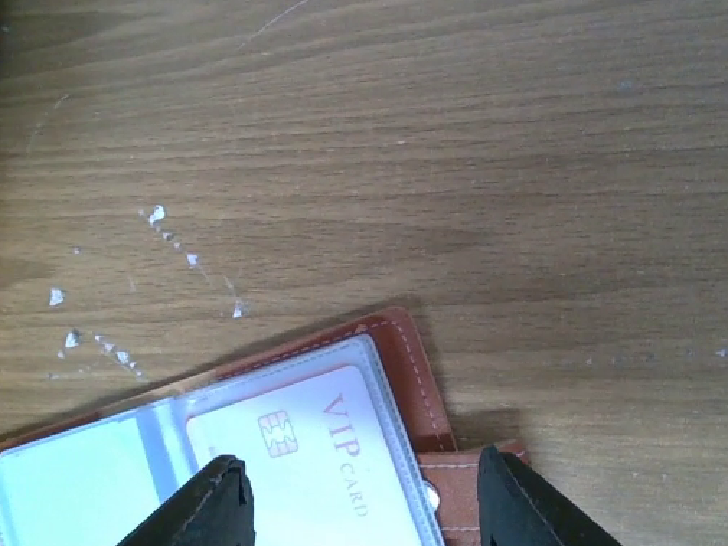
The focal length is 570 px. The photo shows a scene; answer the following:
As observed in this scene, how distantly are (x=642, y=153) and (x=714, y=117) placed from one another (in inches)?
0.68

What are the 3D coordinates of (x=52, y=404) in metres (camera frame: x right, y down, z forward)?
(-0.101, 0.043, 0.180)

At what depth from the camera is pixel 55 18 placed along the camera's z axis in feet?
0.603

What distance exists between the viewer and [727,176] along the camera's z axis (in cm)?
13.1

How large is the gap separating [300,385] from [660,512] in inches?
3.65

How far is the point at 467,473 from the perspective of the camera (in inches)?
5.26

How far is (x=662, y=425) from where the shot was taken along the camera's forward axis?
0.436ft

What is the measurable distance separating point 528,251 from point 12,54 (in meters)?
0.178

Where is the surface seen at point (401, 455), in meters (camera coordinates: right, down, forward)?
(0.009, 0.045, 0.137)

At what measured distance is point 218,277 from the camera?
16.5 cm

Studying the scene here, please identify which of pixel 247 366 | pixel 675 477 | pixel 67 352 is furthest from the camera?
pixel 67 352

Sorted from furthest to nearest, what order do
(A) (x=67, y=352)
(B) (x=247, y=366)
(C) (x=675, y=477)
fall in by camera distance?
(A) (x=67, y=352)
(B) (x=247, y=366)
(C) (x=675, y=477)

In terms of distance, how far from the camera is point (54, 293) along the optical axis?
7.12 inches

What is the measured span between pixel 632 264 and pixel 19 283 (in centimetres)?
18.5

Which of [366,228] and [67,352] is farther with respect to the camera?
[67,352]

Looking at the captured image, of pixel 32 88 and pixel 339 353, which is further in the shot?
pixel 32 88

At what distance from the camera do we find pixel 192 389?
157 millimetres

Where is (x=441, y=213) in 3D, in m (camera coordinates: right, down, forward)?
(0.020, -0.015, 0.149)

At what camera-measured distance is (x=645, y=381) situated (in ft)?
0.441

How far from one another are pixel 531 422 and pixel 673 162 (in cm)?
7.2

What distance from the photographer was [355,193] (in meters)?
0.155

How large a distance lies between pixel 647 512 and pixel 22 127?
0.217 meters

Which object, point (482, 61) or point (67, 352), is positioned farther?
point (67, 352)
